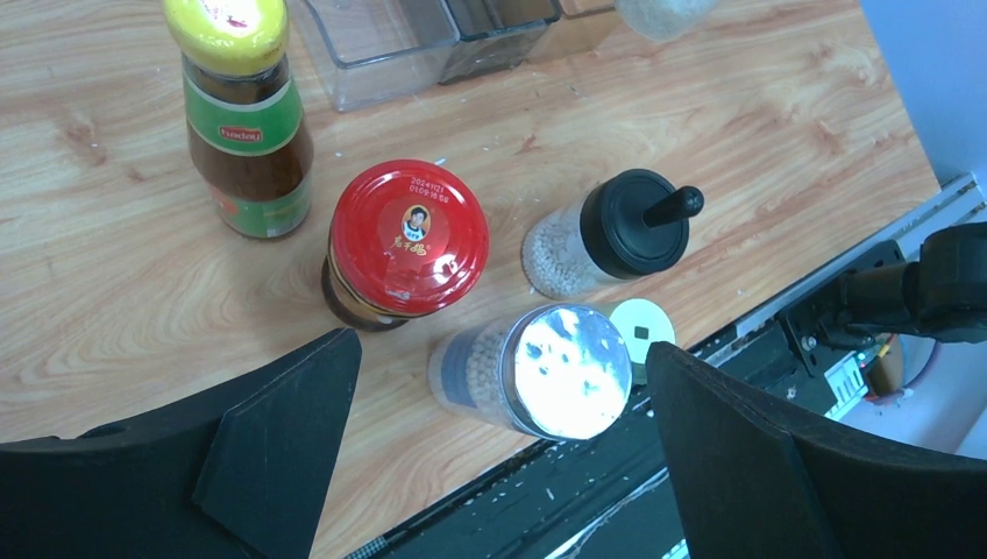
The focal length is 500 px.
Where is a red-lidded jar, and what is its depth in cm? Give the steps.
Position in the image: (409, 233)
Edge pixels: (329, 233), (486, 263)
Apparent span = √((486 - 329)² + (263 - 233)²) = 160 px
Real span ≈ 6.6 cm
Distance = focal length · real span / apparent span = 500 · 6.6 / 160 = 20.6 cm
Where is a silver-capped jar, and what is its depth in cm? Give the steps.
Position in the image: (528, 373)
Edge pixels: (530, 311), (530, 433)
Apparent span = 433 - 311 = 122 px
Real span ≈ 5.0 cm
Distance = focal length · real span / apparent span = 500 · 5.0 / 122 = 20.5 cm
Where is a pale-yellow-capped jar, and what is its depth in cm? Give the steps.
Position in the image: (248, 133)
Edge pixels: (187, 125), (301, 103)
Apparent span = √((301 - 187)² + (125 - 103)²) = 116 px
Real span ≈ 4.2 cm
Distance = focal length · real span / apparent span = 500 · 4.2 / 116 = 18.1 cm
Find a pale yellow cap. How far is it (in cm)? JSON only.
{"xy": [227, 32], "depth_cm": 14.1}
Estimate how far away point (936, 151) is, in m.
0.645
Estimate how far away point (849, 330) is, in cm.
47.7
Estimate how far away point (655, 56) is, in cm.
45.8
